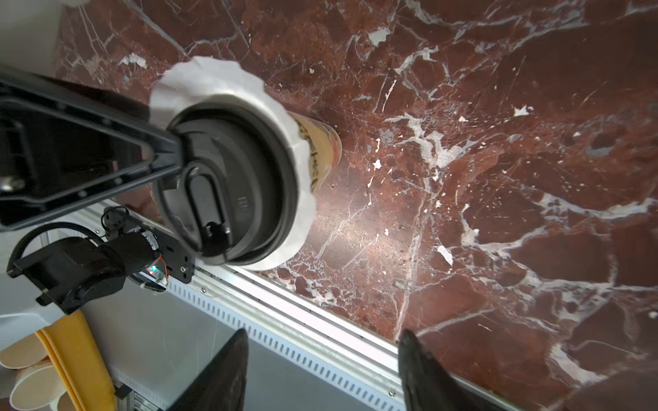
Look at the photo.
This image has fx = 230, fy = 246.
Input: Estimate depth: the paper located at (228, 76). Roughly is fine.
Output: 0.11 m.
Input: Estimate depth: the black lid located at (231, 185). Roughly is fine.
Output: 0.12 m.
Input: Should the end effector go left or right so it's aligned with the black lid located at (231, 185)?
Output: Left.
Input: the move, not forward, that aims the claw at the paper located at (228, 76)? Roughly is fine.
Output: Left 0.05 m, up 0.09 m.
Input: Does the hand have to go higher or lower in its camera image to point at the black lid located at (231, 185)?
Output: Up.
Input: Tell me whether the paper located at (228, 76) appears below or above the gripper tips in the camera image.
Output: Above.
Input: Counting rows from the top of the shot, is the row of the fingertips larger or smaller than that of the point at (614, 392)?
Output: Smaller.
